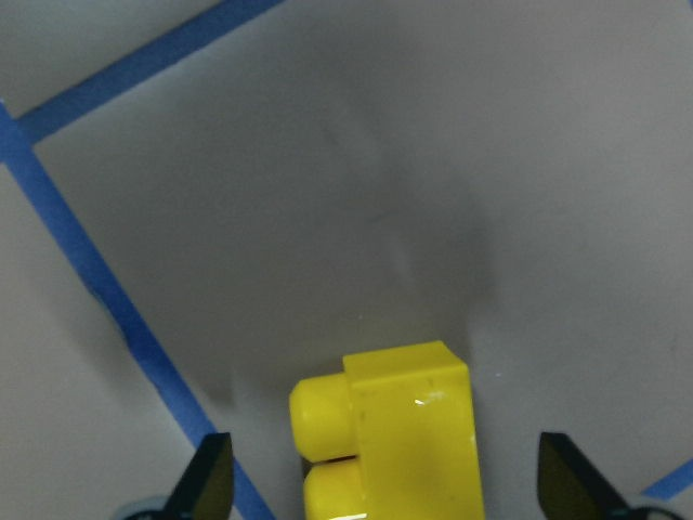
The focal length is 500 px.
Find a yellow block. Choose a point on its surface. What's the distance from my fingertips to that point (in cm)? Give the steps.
Where the fingertips would meet: at (388, 442), depth ~ 16.0 cm
Yellow block: at (395, 412), depth ~ 15.8 cm
Ahead = object depth - fingertip depth = 15.8 - 16.0 = -0.2 cm
Right of the fingertips ~ 0.2 cm
Down from the fingertips ~ -1.0 cm
Distance = sqrt(ahead**2 + right**2 + down**2) = sqrt((-0.2)**2 + 0.2**2 + (-1.0)**2) = 1.0 cm
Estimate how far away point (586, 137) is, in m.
0.19
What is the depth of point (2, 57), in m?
0.16
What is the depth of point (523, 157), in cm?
18.4
